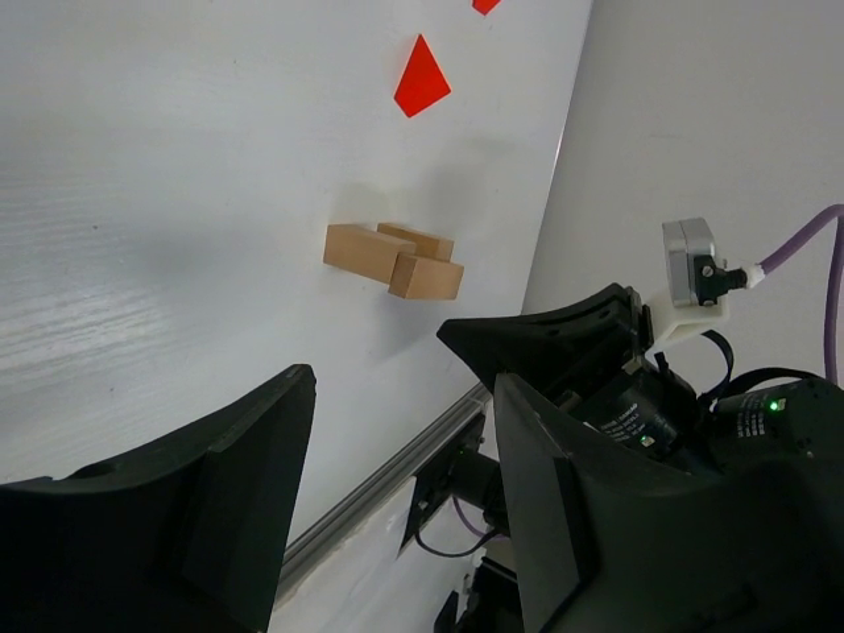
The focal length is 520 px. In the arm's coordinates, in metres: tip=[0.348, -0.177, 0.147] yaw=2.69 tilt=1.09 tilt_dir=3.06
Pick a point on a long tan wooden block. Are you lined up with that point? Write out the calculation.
Long tan wooden block: pixel (435, 247)
Going straight down, the gripper lands at: (113, 273)
Error right in the picture ≈ 0.184 m
Error up in the picture ≈ -0.049 m (measured parallel to the ground, though from here the point appears above the landing spot)
Picture right, in the arm's axes = (cos(yaw), sin(yaw)) = (cos(2.69), sin(2.69)) = (-0.900, 0.436)
Picture up, in the arm's axes = (-sin(yaw), cos(yaw)) = (-0.436, -0.900)
Move = error right × picture right + error up × picture up = 0.184 × (-0.900, 0.436) + (-0.049) × (-0.436, -0.900) = (-0.144, 0.124) m
New position = tip + move = (0.348, -0.177) + (-0.144, 0.124) = (0.204, -0.053) m
Length of the move = √((-0.144)² + 0.124²) = 0.190 m
Lined up (within 0.02 m)? 0.190 ≥ 0.02, so no
